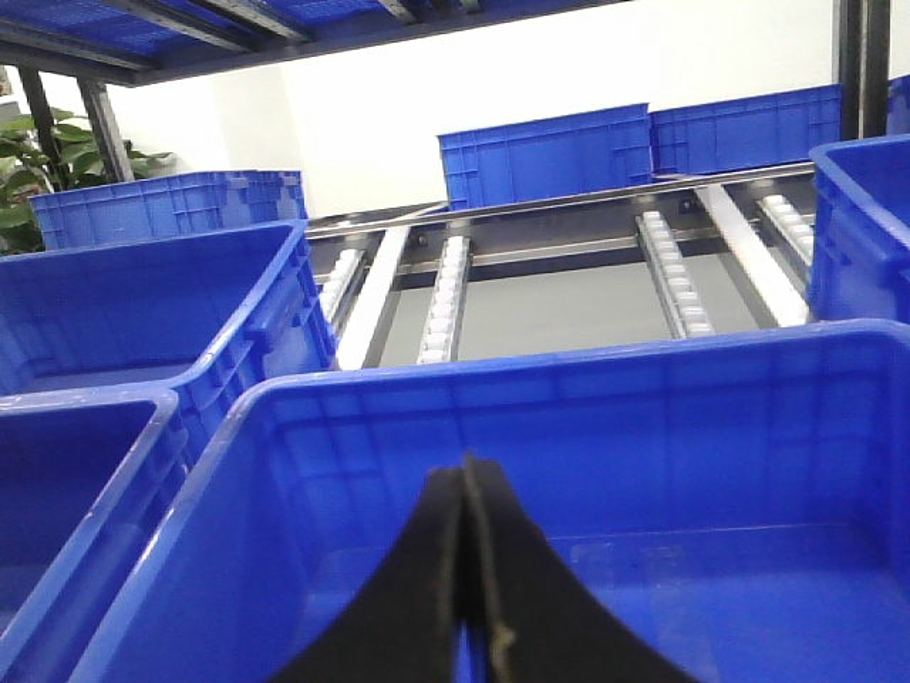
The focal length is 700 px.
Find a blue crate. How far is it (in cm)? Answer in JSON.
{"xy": [595, 150], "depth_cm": 145.4}
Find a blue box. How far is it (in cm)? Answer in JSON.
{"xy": [213, 199], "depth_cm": 155.7}
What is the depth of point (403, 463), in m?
0.505
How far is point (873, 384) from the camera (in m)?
0.440
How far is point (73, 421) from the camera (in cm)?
51.5
